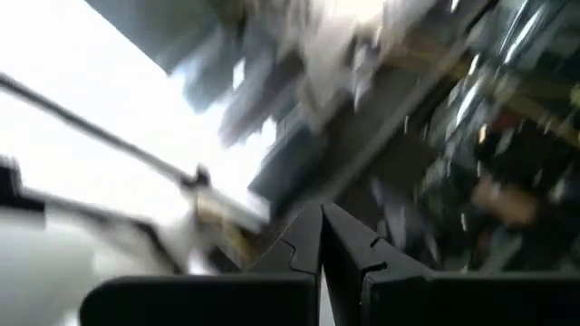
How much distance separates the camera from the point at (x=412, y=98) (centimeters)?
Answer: 275.9 centimeters, roughly.
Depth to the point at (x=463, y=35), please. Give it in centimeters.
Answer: 273.0 centimeters.
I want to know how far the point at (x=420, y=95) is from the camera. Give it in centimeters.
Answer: Estimated at 275.0 centimeters.
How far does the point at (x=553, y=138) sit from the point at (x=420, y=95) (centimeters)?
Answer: About 104.5 centimeters apart.
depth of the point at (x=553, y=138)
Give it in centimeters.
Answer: Its depth is about 219.0 centimeters.
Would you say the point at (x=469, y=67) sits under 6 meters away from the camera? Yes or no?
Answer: Yes
